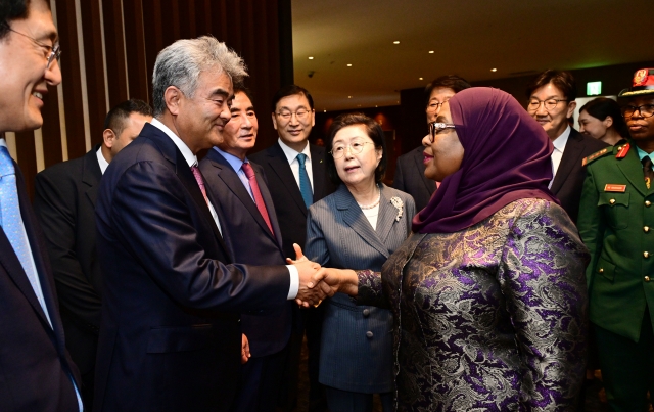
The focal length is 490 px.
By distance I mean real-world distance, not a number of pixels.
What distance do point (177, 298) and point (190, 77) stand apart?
2.39 feet

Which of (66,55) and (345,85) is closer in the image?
(66,55)

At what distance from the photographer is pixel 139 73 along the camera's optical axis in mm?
3604

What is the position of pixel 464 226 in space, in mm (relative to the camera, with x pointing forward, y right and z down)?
(1397, 394, 59)

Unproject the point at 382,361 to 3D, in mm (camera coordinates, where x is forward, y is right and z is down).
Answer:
(2082, 238, 663)

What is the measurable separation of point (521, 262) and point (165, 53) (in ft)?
4.28

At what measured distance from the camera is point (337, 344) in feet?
6.92

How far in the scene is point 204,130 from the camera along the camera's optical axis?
169 cm

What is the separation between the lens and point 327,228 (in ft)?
7.28

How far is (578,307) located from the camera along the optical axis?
122 cm

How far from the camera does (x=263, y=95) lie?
4.54 metres

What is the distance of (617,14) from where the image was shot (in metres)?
7.40

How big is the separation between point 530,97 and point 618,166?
96cm

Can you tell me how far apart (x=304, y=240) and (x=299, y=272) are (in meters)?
1.24

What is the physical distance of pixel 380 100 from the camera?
1891 cm

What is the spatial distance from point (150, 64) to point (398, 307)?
3088 mm

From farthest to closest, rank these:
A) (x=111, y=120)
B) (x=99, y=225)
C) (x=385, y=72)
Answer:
(x=385, y=72), (x=111, y=120), (x=99, y=225)

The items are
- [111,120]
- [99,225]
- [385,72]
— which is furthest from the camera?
[385,72]

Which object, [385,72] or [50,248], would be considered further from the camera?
[385,72]

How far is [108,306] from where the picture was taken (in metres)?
1.54

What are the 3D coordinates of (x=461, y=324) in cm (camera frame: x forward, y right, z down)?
(134, 37, 33)

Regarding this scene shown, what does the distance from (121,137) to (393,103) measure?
18.5m

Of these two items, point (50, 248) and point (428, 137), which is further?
point (50, 248)
